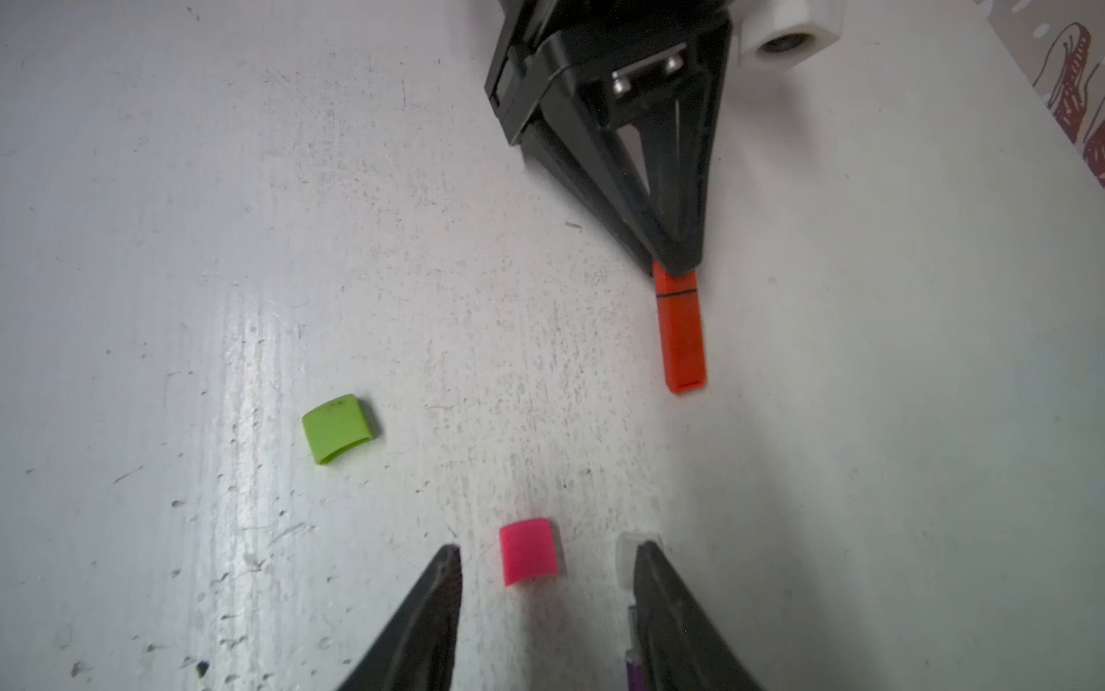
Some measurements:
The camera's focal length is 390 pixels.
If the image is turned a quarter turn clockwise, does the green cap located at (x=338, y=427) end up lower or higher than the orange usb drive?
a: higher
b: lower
a
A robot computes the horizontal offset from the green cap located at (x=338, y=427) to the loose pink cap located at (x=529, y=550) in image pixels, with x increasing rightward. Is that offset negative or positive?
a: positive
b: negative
a
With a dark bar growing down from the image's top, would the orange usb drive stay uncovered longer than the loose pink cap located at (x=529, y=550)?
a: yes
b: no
b
